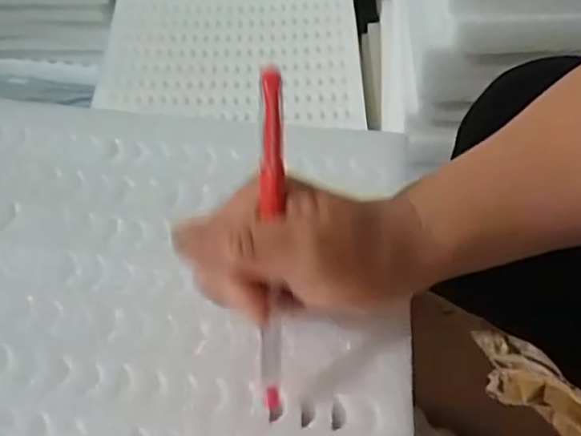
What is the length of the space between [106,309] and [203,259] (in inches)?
3.63

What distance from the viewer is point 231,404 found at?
0.994 feet

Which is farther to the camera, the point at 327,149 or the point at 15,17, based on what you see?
the point at 15,17

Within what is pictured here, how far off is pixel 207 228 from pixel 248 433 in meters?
0.103

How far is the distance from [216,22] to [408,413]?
668 millimetres

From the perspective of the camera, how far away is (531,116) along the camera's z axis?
1.131 ft

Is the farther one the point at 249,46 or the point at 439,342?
the point at 249,46

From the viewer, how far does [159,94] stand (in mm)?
771

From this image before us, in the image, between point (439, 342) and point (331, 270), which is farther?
point (439, 342)

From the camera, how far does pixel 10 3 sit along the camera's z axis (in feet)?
3.093

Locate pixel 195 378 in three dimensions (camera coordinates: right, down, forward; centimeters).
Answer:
(-4.7, 7.9, 31.0)

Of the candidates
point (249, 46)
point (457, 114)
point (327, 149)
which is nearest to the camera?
point (327, 149)

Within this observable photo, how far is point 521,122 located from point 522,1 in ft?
0.666

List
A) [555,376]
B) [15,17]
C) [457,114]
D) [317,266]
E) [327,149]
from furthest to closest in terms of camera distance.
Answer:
[15,17] → [457,114] → [327,149] → [555,376] → [317,266]

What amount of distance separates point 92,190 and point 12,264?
6.5 centimetres

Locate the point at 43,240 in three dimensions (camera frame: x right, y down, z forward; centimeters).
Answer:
(-13.9, 1.3, 35.3)

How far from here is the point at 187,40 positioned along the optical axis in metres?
0.842

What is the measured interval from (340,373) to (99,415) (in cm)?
11.7

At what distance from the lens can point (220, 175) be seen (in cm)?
38.8

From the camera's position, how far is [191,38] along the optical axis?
0.844 m

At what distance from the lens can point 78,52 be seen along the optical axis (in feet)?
3.336

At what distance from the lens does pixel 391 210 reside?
288mm

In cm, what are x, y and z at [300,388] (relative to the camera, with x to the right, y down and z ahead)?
(0.5, 8.3, 31.0)
